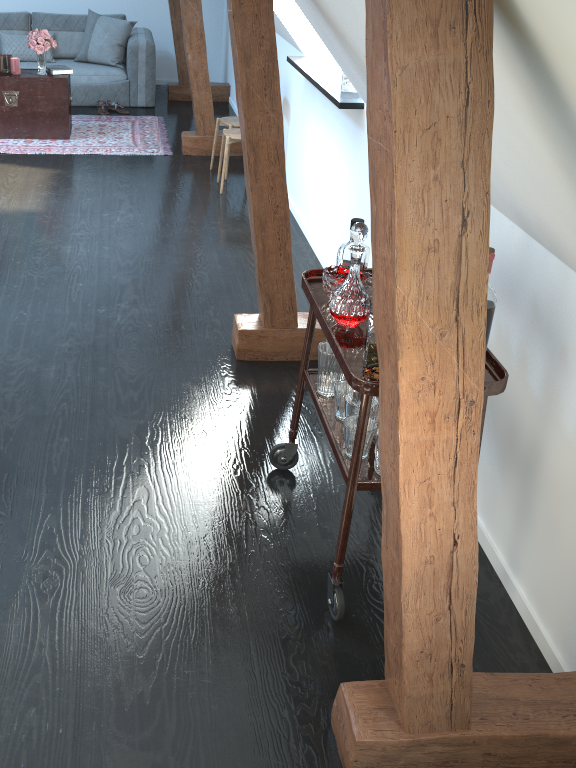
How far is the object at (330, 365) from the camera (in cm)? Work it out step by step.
Opposite edges: (326, 341), (325, 397)
True size ≈ 17.1 cm
Apparent size = √((326 - 325)² + (397 - 341)²) = 56 px
Focal length ≈ 890 px
Depth = focal length · true size / apparent size = 890 · 17.1 / 56 = 271.8 cm
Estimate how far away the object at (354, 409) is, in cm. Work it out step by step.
Opposite edges: (353, 390), (353, 426)
True size ≈ 10.2 cm
Apparent size = 426 - 390 = 36 px
Depth = focal length · true size / apparent size = 890 · 10.2 / 36 = 252.2 cm
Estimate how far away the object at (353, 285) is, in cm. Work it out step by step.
Opposite edges: (354, 218), (353, 327)
True size ≈ 29.4 cm
Apparent size = √((354 - 353)² + (327 - 218)²) = 109 px
Depth = focal length · true size / apparent size = 890 · 29.4 / 109 = 240.1 cm
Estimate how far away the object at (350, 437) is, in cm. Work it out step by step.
Opposite edges: (350, 415), (350, 458)
True size ≈ 11.6 cm
Apparent size = 458 - 415 = 43 px
Depth = focal length · true size / apparent size = 890 · 11.6 / 43 = 240.1 cm
